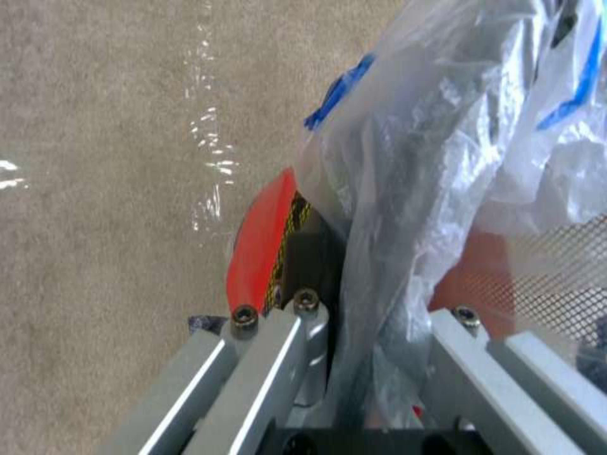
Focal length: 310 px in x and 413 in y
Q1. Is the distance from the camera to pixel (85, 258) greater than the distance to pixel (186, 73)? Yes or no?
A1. No

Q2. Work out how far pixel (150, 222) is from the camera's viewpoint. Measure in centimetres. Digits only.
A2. 39.0

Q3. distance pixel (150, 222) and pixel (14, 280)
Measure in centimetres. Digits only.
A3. 14.3

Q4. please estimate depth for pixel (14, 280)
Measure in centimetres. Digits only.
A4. 33.5

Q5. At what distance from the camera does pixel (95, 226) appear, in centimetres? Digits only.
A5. 36.7

